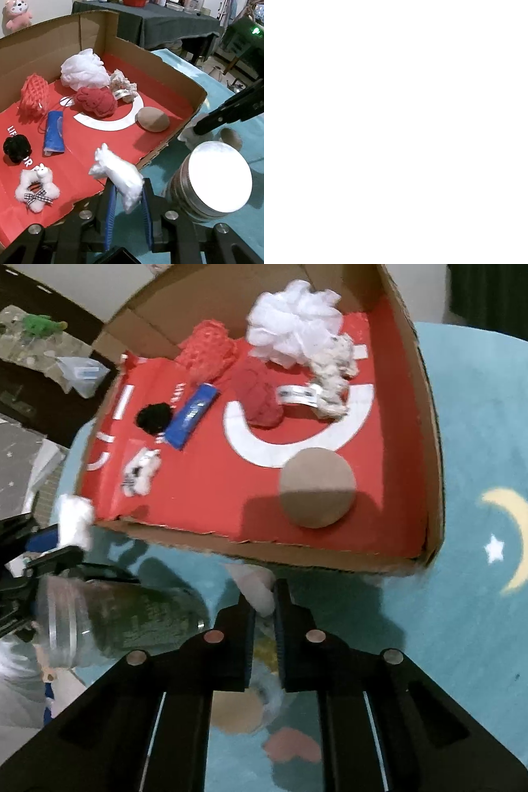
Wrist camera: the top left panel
depth from camera for the open cardboard box at (78, 29)
1. 13.6cm
2. 27.1cm
Answer: 2
need width of the red knitted toy at (97, 102)
1. 2.7cm
2. 1.5cm
3. 4.9cm
4. 0.8cm
Answer: 3
Given the black pom-pom at (17, 147) and the blue pouch at (54, 132), return the one farther from the camera.
1. the blue pouch
2. the black pom-pom
Answer: 1
